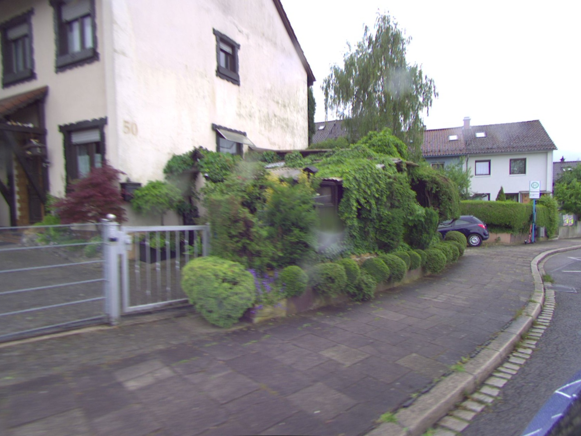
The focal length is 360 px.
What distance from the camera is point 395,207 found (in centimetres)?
772

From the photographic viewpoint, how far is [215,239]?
185 inches

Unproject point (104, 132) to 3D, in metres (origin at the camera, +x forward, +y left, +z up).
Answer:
(7.28, 3.85, 1.70)

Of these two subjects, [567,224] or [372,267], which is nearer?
[372,267]

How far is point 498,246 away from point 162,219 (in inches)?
584

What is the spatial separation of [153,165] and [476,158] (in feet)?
98.6

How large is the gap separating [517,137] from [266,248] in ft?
109

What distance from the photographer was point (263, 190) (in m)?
5.98

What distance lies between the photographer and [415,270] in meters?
7.70

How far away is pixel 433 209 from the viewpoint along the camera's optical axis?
1030 cm

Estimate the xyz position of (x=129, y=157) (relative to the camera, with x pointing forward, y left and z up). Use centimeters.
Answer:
(719, 327, 118)

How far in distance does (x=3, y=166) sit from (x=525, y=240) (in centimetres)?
2335

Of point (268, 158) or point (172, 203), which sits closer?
point (172, 203)

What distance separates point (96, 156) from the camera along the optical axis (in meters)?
7.87

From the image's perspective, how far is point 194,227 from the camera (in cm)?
467

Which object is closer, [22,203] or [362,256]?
[362,256]

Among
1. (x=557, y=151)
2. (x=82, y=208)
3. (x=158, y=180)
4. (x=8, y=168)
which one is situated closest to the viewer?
(x=82, y=208)

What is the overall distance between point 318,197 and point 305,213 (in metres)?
0.49

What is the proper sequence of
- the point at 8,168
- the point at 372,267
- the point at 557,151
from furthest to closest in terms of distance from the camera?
the point at 557,151, the point at 8,168, the point at 372,267

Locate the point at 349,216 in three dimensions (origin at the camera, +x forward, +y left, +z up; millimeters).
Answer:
(6688, -1075, 24)

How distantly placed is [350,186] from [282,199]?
6.29ft

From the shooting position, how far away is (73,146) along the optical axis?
8044 millimetres

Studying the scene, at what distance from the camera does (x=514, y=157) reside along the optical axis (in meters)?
30.1
